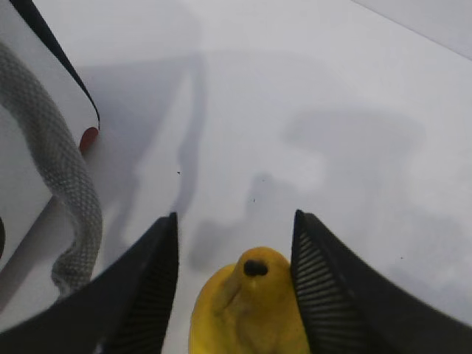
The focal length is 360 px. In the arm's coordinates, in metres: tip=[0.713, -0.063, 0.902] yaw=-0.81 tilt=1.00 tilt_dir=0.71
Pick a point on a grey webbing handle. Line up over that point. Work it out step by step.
Grey webbing handle: at (54, 153)
Spot straight below the gripper: (219, 306)
Offset right in the picture ≈ -0.064 m
Offset up in the picture ≈ 0.032 m
Picture right, in the arm's axes = (cos(yaw), sin(yaw)) = (cos(-0.81), sin(-0.81)) = (0.689, -0.724)
Picture up, in the arm's axes = (-sin(yaw), cos(yaw)) = (0.724, 0.689)
Move = offset right · picture right + offset up · picture up = -0.064 · (0.689, -0.724) + 0.032 · (0.724, 0.689) = (-0.021, 0.068) m
Goal = tip + move = (0.713, -0.063) + (-0.021, 0.068) = (0.692, 0.005) m
Length of the move = √((-0.021)² + 0.068²) = 0.071 m
Lined up before the move (within 0.02 m)? 0.071 ≥ 0.02, so no
